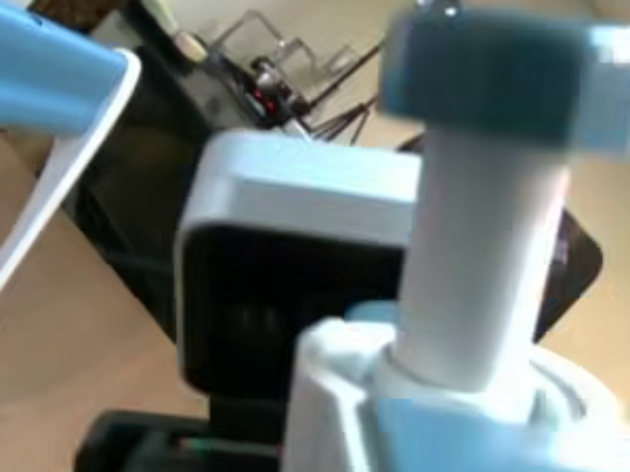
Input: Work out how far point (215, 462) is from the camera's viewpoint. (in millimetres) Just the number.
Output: 145
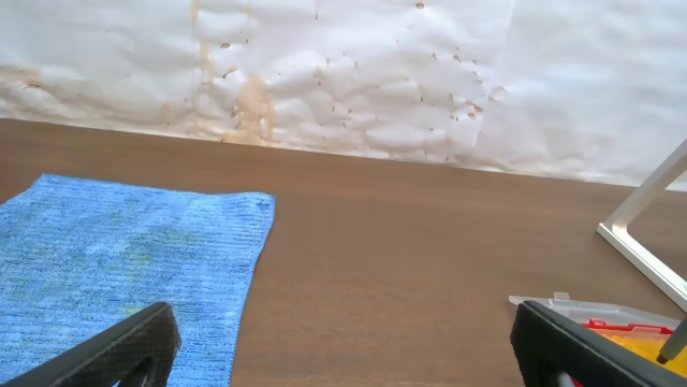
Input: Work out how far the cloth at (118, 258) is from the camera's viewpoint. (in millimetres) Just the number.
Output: 334
